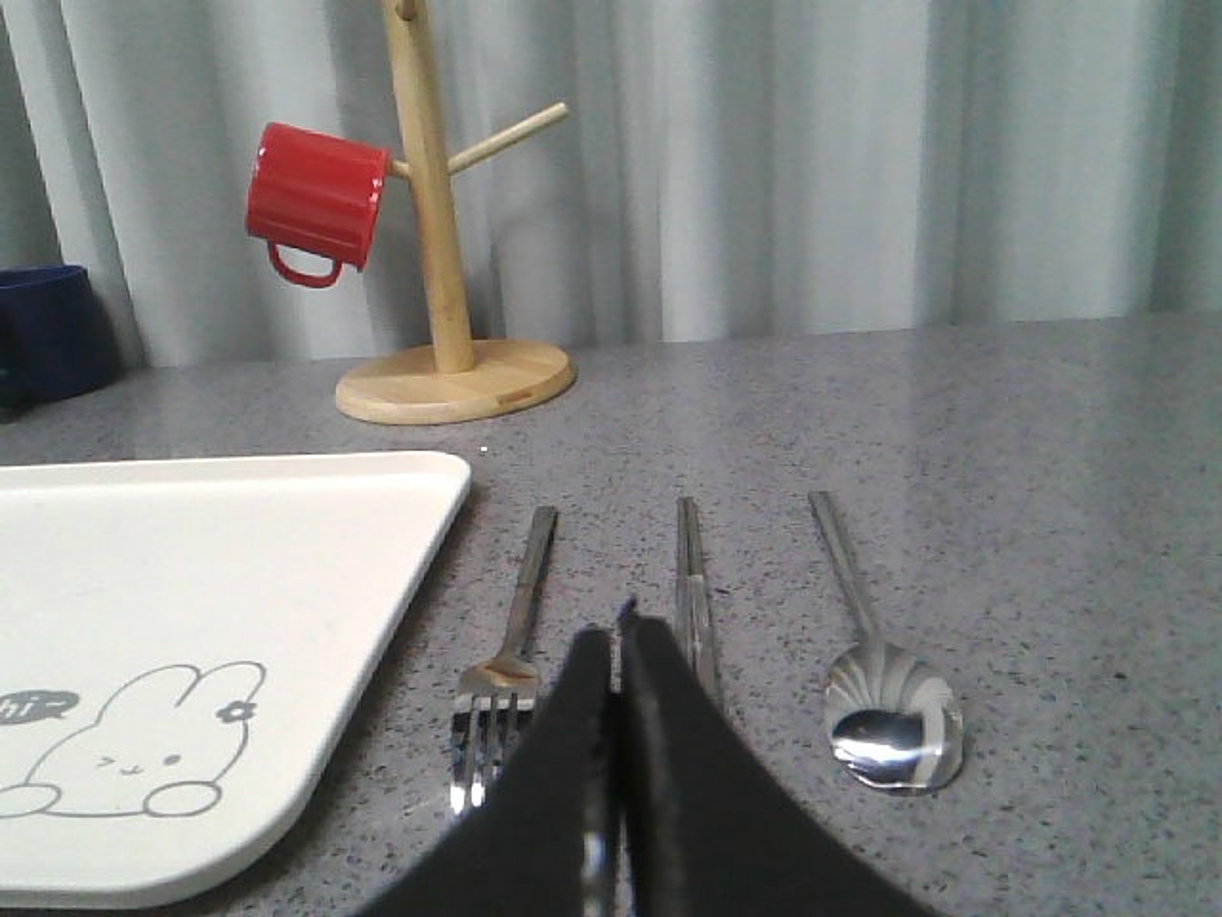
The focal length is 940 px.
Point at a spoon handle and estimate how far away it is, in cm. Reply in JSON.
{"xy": [821, 501], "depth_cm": 40.5}
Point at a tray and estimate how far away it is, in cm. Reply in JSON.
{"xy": [201, 610], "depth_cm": 35.2}
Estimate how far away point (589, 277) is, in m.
0.674
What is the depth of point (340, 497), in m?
0.444
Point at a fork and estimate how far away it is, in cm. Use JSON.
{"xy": [499, 688], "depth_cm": 26.5}
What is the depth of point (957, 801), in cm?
23.9
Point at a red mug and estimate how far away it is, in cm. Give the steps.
Pixel: (316, 182)
Edges: (249, 194), (374, 223)
Apparent size = √((374 − 249)² + (223 − 194)²) = 128 px
True size ≈ 6.7 cm
Distance = focal length × true size / apparent size = 940 × 6.7 / 128 = 49.2 cm
